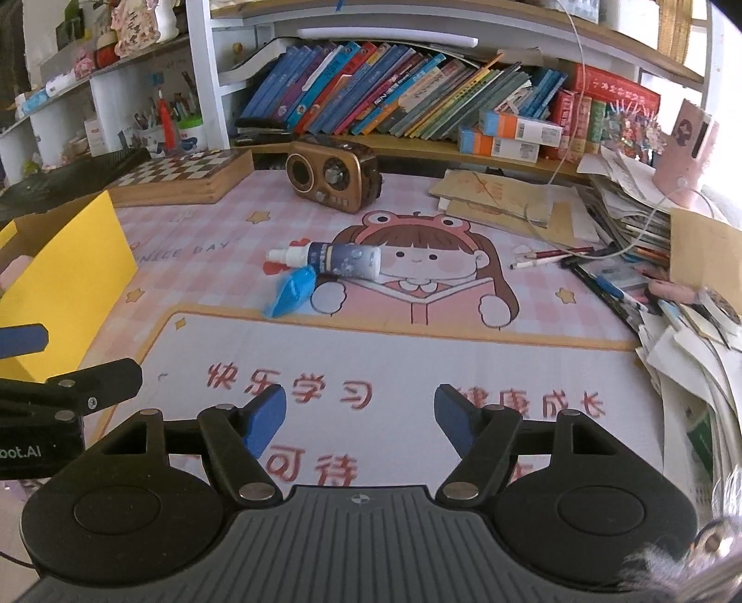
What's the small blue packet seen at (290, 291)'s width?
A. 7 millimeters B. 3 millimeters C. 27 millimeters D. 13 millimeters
C
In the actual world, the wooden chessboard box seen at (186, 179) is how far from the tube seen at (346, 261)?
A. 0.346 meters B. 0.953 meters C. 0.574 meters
A
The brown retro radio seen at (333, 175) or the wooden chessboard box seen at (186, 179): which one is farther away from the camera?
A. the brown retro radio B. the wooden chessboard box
B
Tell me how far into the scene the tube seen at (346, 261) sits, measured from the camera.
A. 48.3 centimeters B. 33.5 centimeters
B
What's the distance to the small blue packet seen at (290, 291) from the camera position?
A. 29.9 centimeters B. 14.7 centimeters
A
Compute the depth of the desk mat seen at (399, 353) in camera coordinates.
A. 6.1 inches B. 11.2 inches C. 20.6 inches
B
